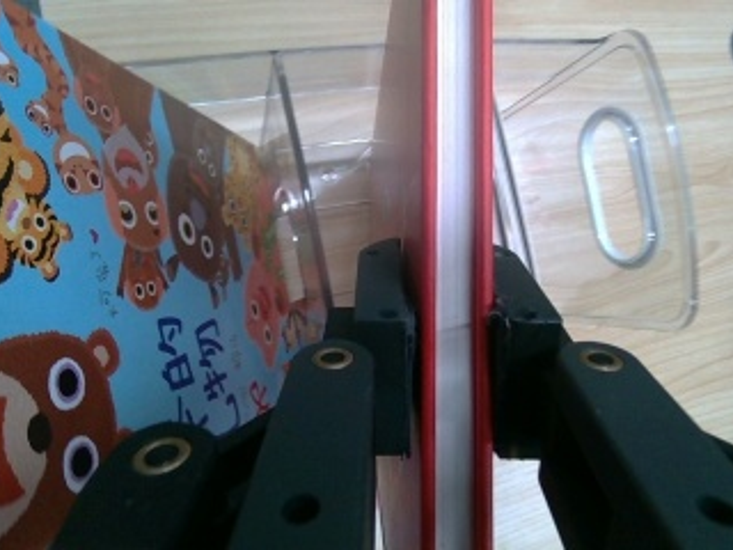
Between the point at column 81, row 134 and the point at column 456, row 498, the one that comes first in depth is the point at column 456, row 498.
Between the point at column 372, row 347 and the point at column 640, row 120, the one that comes first in depth is the point at column 372, row 347.
Between the red book located at column 454, row 173 and the point at column 706, row 150, the one that comes first in depth is the red book located at column 454, row 173.
The straight-line distance between the red book located at column 454, row 173 and the point at column 706, row 150 is 43.1 cm.
The point at column 56, row 356 lies at roughly 11.3 cm from the camera.
Straight-line distance, the point at column 81, row 134 to the point at column 56, row 356: 6.1 cm.
Looking through the camera, the point at column 17, row 271 is about 10.7 cm away.
